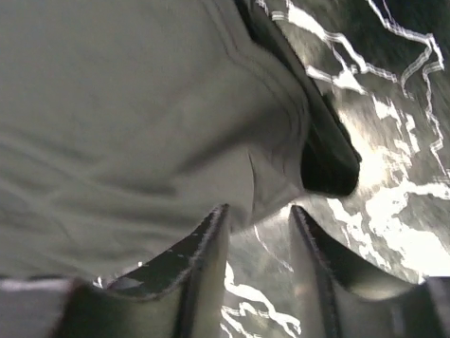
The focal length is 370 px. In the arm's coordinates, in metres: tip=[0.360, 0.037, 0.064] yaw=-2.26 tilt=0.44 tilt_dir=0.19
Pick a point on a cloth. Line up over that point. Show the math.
Cloth: at (124, 106)
Spot straight below the gripper: (295, 146)
Error right in the image ≈ -0.102 m
Error up in the image ≈ 0.009 m
Image right, in the arm's axes = (cos(yaw), sin(yaw)) = (cos(-2.26), sin(-2.26)) = (-0.636, -0.772)
Image up, in the arm's axes = (-sin(yaw), cos(yaw)) = (0.772, -0.636)
Move = error right × image right + error up × image up = -0.102 × (-0.636, -0.772) + 0.009 × (0.772, -0.636) = (0.072, 0.073) m
Target = tip + move = (0.360, 0.037) + (0.072, 0.073) = (0.432, 0.110) m
Length of the move = √(0.072² + 0.073²) = 0.103 m
Lined up to begin with (within 0.02 m)? 0.103 ≥ 0.02, so no
